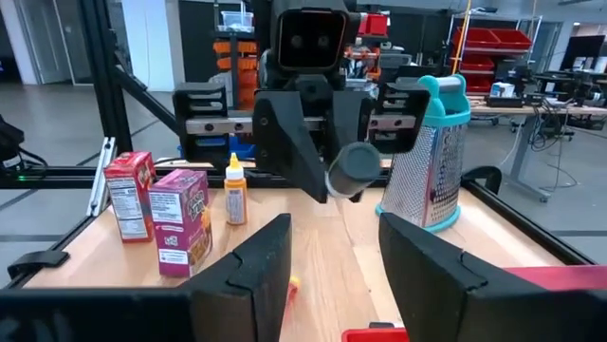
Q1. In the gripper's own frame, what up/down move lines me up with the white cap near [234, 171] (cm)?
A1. down by 11

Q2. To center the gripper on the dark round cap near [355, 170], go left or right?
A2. right

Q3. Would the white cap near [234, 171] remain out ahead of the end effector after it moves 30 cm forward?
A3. Yep.

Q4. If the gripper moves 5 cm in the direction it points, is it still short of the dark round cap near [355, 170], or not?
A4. Nope.

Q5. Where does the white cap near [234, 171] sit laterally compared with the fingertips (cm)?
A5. left by 12

